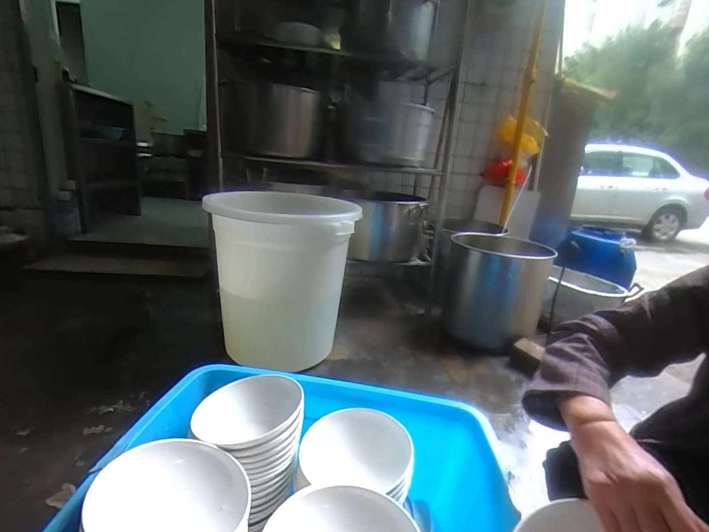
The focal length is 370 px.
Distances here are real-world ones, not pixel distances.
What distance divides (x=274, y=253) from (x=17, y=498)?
0.805 metres

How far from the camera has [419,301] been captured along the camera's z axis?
2025 millimetres

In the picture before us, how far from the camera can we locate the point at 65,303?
1832 mm

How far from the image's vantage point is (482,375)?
134.4 cm

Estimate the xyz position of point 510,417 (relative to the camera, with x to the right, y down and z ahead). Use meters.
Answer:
(0.510, 0.493, 1.217)

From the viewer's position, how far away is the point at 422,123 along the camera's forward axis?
1.727 m

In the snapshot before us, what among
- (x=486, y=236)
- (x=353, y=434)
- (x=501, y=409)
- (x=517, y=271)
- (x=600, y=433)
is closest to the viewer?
(x=600, y=433)

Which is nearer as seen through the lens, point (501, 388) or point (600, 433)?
point (600, 433)

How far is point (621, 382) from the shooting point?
1366 millimetres

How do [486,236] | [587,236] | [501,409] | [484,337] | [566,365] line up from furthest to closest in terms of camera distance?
[587,236] → [486,236] → [484,337] → [501,409] → [566,365]

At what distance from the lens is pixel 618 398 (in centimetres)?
129.3

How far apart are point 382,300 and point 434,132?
1.063 m

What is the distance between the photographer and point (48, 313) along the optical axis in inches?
68.76

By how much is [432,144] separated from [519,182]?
0.583m

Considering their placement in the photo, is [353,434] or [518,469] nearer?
[353,434]

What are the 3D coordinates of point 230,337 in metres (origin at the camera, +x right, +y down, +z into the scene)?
(-0.436, 0.251, 1.317)

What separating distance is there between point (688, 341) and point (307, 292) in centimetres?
92.0

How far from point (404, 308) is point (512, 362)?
0.621 m

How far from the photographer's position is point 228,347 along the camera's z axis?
4.365 ft

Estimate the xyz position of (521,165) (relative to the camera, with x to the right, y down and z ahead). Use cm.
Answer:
(98.1, -59.0, 218.7)

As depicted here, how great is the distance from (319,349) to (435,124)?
1.516 meters

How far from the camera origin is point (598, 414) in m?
0.445

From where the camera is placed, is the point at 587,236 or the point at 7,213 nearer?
the point at 7,213
